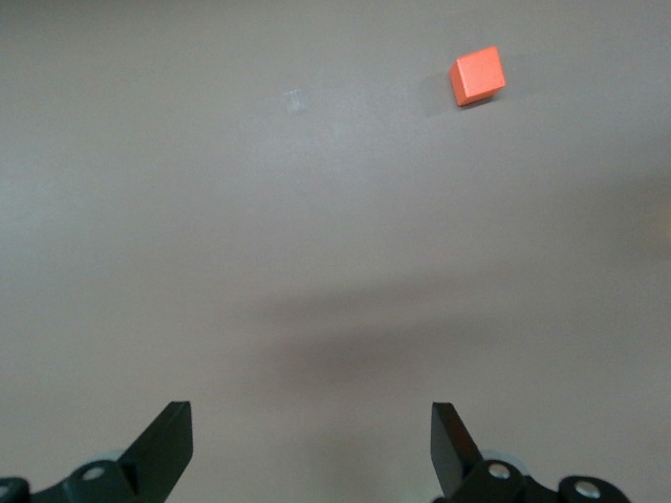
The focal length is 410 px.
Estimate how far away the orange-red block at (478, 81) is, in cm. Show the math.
True size ≈ 5.6 cm
Edge pixels: (470, 54), (484, 98)
Apparent size = √((484 − 470)² + (98 − 54)²) = 46 px
Depth = focal length × true size ÷ apparent size = 410 × 5.6 ÷ 46 = 49.9 cm
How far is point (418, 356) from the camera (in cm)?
59.3
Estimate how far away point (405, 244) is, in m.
0.574
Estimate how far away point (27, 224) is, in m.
0.602
